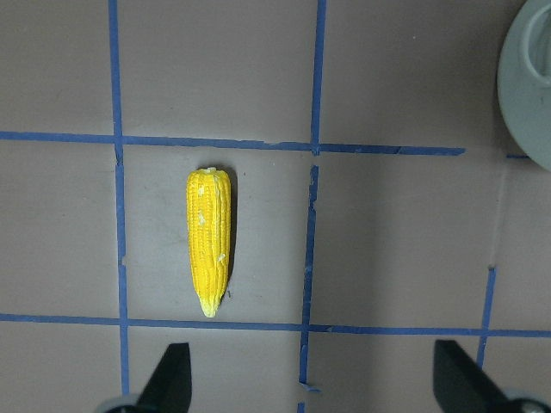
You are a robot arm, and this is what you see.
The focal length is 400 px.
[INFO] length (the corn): 0.184 metres
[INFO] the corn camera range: 0.445 metres
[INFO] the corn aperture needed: 0.047 metres
